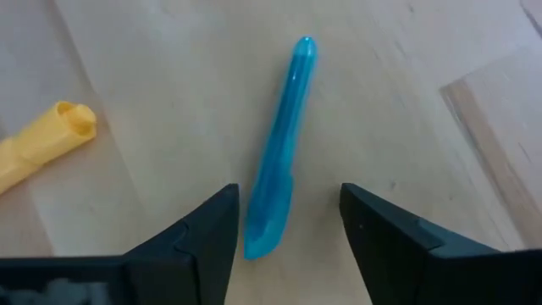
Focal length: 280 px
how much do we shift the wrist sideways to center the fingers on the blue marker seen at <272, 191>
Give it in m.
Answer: left 0.009 metres
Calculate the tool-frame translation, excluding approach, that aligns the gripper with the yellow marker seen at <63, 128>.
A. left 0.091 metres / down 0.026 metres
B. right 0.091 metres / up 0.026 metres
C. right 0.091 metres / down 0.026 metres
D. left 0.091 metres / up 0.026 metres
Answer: D
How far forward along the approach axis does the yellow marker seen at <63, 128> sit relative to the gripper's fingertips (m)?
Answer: 0.007 metres
